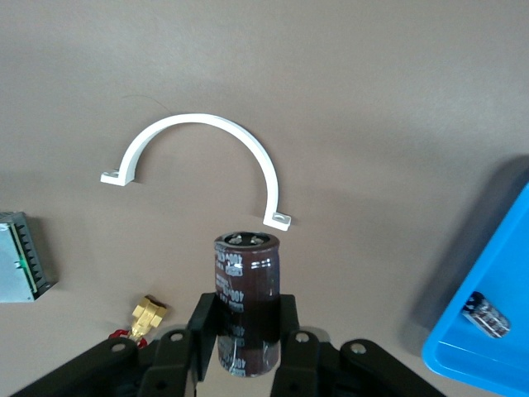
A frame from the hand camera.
The physical length of the dark brown capacitor at (x=247, y=301) comes to roughly six centimetres.
Between the dark brown capacitor at (x=247, y=301) and the small brass fitting at (x=149, y=316), the lens is nearest to the dark brown capacitor.
The white curved clamp at (x=202, y=119) appears at a camera distance of thirty centimetres.
